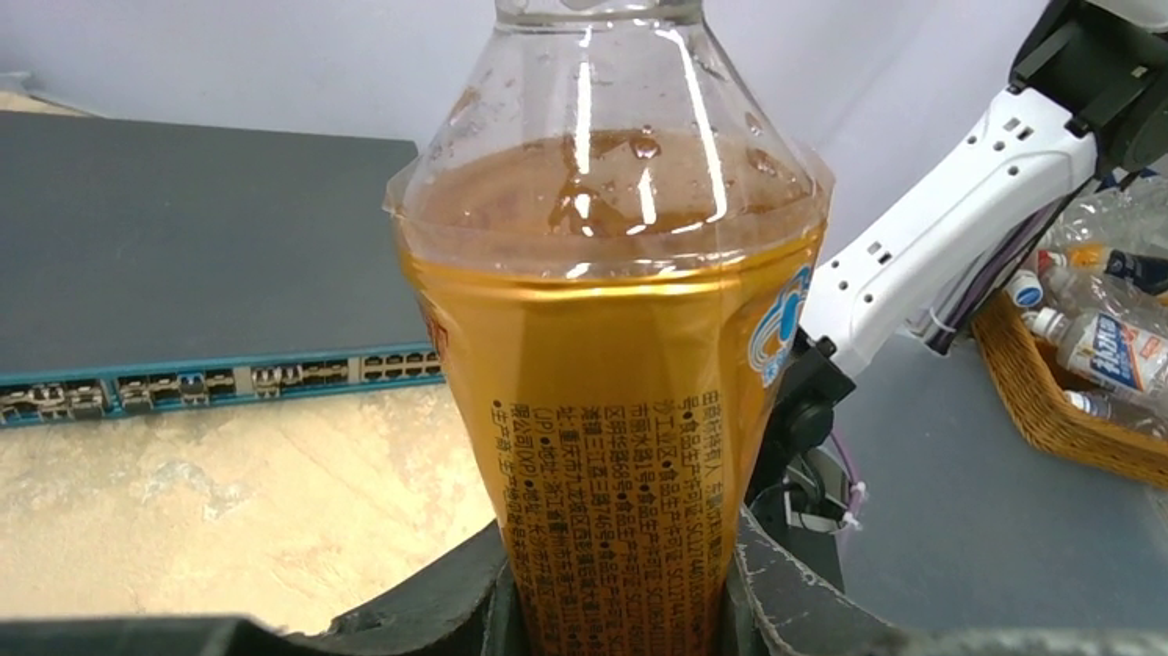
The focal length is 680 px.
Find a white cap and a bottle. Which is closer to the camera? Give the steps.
White cap: at (1026, 288), depth ≈ 72.7 cm
Bottle: at (611, 202), depth ≈ 7.5 cm
Comparison: 7.5 < 72.7
Answer: bottle
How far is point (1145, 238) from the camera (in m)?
0.878
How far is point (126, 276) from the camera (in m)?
0.439
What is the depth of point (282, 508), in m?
0.409
